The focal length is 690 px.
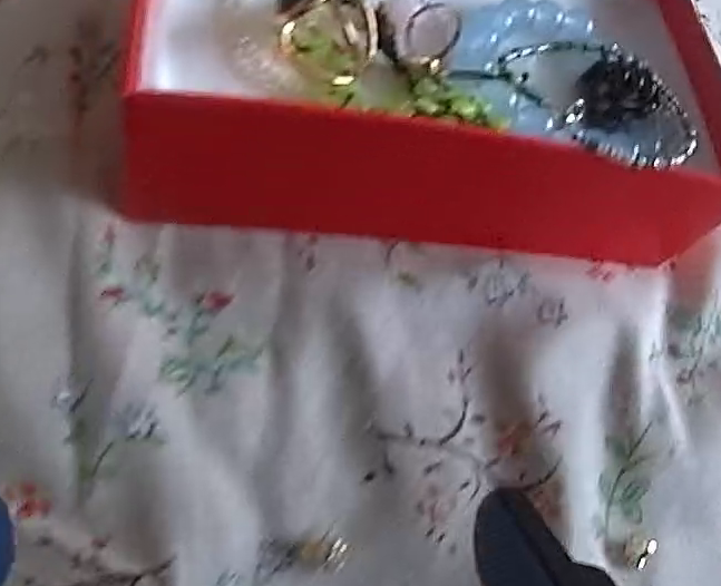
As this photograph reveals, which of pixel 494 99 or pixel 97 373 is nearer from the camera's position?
pixel 97 373

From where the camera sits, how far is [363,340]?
182 millimetres

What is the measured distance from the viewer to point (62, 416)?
0.488 ft

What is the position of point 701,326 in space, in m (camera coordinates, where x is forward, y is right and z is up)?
(0.217, 0.119, -0.010)

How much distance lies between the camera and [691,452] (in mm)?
197

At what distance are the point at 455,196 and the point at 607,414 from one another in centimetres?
8.0

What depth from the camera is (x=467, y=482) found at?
0.175m

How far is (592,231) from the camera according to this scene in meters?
0.199

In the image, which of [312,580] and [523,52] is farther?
[523,52]

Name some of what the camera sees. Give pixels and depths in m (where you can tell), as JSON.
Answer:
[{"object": "pale blue bead bracelet", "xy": [535, 25]}, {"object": "gold ring", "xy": [321, 35]}, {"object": "red box", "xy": [378, 186], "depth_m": 0.169}]

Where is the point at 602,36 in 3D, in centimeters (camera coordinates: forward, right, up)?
(20.2, 8.1, 8.2)

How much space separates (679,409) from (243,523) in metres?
0.140

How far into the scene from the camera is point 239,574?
5.95 inches

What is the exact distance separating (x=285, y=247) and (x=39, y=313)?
68 millimetres

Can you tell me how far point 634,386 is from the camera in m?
0.201

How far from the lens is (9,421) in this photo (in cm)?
14.4

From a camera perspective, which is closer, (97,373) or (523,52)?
(97,373)

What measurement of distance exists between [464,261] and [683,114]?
0.090 m
